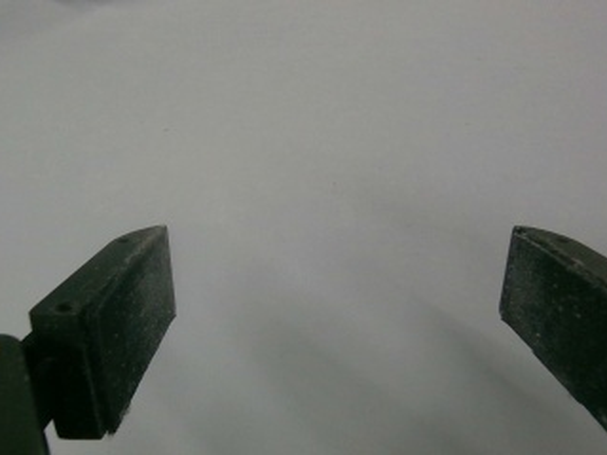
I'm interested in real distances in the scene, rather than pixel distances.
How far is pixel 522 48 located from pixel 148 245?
0.188m

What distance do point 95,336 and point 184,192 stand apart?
103 mm

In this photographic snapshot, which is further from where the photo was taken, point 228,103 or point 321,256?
point 228,103

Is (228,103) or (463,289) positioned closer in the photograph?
(463,289)

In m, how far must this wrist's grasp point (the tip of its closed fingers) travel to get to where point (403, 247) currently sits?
0.031

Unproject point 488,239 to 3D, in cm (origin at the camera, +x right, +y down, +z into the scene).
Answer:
(5.8, 0.4, 13.0)

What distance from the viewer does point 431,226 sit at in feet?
0.447

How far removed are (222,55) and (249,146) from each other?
8.1 cm

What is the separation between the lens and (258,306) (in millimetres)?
128

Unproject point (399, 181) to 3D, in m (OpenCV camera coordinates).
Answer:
(0.035, -0.017, 0.150)

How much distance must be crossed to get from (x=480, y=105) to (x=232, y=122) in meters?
0.107

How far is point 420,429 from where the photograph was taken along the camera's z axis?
0.101m

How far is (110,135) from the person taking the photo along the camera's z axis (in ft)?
0.638

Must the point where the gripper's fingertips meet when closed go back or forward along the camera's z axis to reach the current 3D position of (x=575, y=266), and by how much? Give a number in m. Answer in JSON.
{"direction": "back", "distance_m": 0.037}

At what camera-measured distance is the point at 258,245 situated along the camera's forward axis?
142mm

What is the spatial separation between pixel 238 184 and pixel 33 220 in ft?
0.281

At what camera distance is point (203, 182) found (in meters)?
0.165

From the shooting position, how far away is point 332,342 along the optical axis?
11.8 centimetres

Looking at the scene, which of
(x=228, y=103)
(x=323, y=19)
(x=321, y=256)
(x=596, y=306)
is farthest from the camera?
(x=323, y=19)

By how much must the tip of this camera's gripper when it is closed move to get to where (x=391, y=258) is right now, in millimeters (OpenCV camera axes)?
(19, 4, 19)

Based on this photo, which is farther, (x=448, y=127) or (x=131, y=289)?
(x=448, y=127)

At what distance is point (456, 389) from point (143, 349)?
77 mm

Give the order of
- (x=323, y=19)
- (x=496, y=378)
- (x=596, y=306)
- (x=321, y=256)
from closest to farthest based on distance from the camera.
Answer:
(x=596, y=306)
(x=496, y=378)
(x=321, y=256)
(x=323, y=19)

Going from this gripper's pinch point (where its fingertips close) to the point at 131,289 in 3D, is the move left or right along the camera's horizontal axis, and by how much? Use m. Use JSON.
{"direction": "left", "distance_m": 0.042}

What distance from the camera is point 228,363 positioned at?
4.68 inches

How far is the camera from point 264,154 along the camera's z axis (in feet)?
0.558

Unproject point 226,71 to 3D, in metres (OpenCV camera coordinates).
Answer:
(-0.040, -0.082, 0.214)
